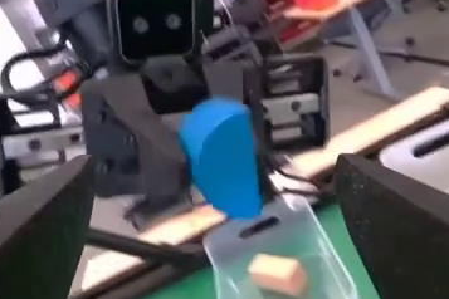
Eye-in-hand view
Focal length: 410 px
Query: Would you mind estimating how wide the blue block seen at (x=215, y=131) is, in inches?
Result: 0.9 in or so.
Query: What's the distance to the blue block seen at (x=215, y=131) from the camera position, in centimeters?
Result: Maybe 13.2 cm.
